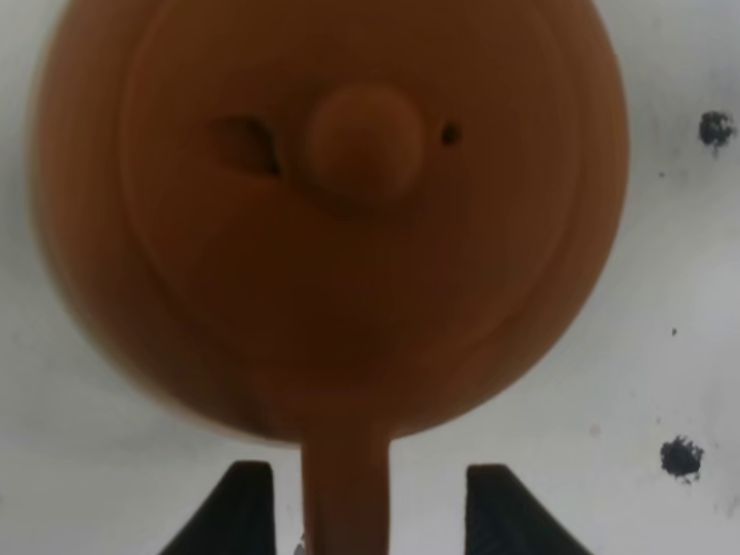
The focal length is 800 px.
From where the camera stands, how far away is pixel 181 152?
95 millimetres

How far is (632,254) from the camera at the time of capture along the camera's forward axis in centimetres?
17.1

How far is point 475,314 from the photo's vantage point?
10.3 centimetres

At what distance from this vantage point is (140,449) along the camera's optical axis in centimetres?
16.2

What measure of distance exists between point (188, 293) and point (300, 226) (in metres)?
0.02

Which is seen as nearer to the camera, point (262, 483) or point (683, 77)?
point (262, 483)

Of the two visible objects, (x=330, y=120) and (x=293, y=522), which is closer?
(x=330, y=120)

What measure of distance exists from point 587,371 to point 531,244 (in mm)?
78

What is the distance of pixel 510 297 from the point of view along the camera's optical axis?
10.4cm

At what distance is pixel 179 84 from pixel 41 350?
0.08 m

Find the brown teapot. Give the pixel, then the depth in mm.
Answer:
[322, 196], 94 mm

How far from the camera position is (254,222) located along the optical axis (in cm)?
9.5

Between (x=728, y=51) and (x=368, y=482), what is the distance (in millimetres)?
120

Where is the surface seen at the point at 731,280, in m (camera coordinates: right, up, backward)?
(0.077, -0.001, -0.174)

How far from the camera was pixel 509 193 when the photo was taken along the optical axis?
10.0 centimetres

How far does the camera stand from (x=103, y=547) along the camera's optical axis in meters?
0.16

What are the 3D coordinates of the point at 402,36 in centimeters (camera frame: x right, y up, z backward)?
(0.4, 2.8, -9.4)
